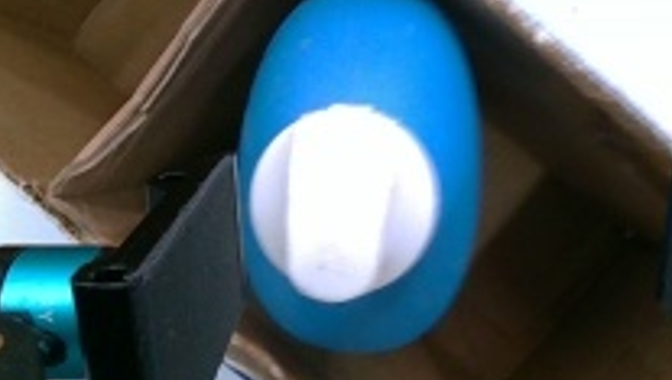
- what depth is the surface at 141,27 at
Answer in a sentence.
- The z-distance from the camera to the surface at 141,27 is 12.6 inches.
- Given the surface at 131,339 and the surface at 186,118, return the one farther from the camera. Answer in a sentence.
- In terms of distance to the camera, between the surface at 131,339 and the surface at 186,118 the larger belongs to the surface at 186,118.
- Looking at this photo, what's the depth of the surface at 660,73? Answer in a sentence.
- The camera sees the surface at 660,73 at a depth of 11.9 inches.
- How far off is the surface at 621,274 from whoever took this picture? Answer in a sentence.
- From the viewpoint of this photo, the surface at 621,274 is 11.0 inches away.
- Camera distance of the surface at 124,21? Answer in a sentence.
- Measured from the camera, the surface at 124,21 is 12.6 inches away.
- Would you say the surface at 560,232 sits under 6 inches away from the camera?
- No
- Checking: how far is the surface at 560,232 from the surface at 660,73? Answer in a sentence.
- The estimated distance from the surface at 660,73 to the surface at 560,232 is 3.3 inches.
